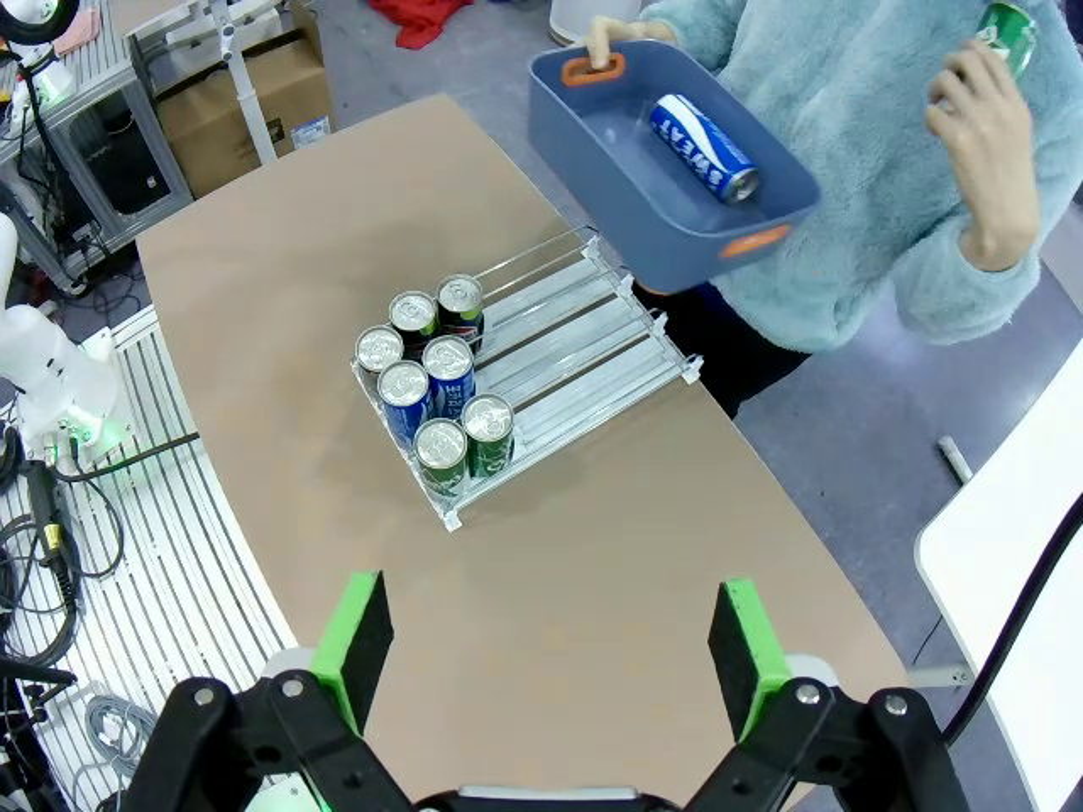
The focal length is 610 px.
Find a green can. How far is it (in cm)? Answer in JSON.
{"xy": [486, 413], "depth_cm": 59.3}
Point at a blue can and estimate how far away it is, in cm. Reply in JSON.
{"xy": [694, 136], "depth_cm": 57.0}
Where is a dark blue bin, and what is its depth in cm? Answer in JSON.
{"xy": [679, 237], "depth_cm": 47.4}
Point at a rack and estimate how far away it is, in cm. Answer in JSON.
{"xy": [572, 354], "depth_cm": 78.0}
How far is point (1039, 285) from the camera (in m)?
2.214
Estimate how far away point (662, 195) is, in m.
0.601
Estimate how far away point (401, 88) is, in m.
2.175
